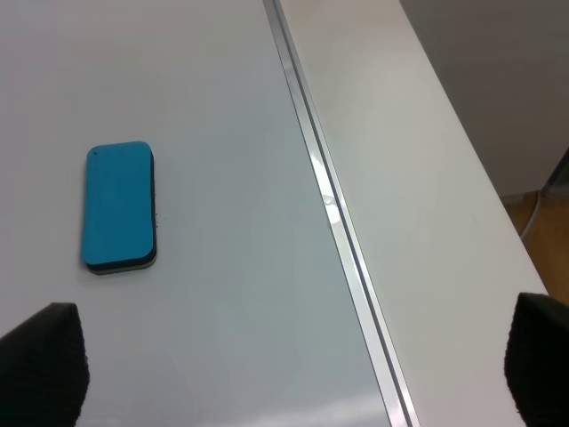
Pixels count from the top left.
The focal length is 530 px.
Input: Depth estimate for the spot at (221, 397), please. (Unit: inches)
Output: 12.8 in.
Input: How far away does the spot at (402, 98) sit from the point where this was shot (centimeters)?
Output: 48.0 cm.
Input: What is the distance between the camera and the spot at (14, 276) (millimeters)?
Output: 377 mm.
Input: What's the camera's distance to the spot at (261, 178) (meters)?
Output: 0.427 m.
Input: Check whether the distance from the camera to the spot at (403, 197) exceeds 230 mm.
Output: Yes.
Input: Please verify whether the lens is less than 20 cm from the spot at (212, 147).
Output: No.
